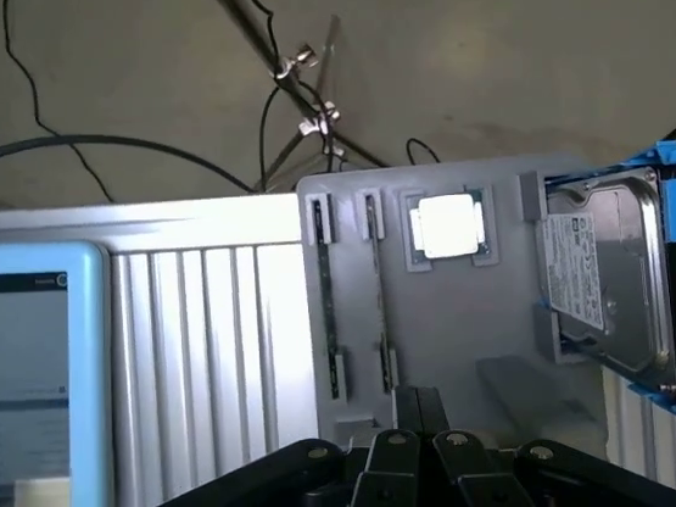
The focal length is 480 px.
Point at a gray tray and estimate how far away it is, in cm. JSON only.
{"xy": [474, 324], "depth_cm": 34.5}
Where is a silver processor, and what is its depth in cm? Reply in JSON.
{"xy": [447, 227], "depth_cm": 33.2}
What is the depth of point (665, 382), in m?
0.203
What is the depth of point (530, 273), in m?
0.345
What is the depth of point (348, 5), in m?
1.219
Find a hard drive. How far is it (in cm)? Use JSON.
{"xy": [602, 288], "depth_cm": 24.4}
